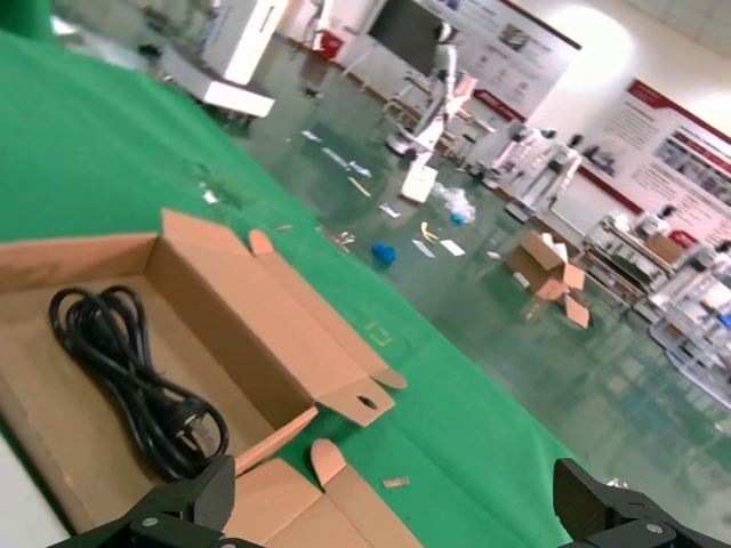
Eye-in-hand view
What's the extra depth of point column 690, row 346 beyond point column 530, row 321 in centimeters? Number only.
=> 206.8
What's the extra depth of point column 709, row 194 beyond point column 195, row 411 in centimeters? Number only.
=> 548.8
What's the extra depth of point column 227, row 201 beyond point column 287, row 385 in centimeters? Number only.
=> 29.6
Would you say point column 19, row 515 sits under 10cm away from the camera?
=> Nope.
how far apart point column 530, row 321 and point column 227, row 201
Give it in centimeters. Number only.
=> 340.5
